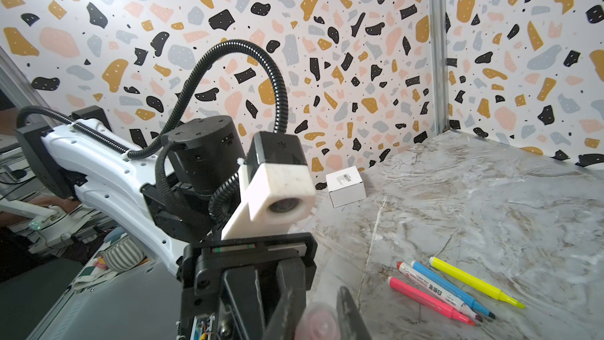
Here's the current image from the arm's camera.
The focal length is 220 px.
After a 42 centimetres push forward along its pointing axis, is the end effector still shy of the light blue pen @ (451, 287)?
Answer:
No.
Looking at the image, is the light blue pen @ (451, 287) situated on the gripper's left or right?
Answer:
Right.
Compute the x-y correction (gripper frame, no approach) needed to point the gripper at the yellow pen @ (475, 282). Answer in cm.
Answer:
23.7 centimetres to the right, 20.2 centimetres down.
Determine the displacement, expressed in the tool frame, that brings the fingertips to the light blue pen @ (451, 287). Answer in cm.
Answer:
20.3 centimetres to the right, 21.0 centimetres down, 17.1 centimetres forward.
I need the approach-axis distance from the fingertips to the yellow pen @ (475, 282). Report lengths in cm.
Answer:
~17.1 centimetres.
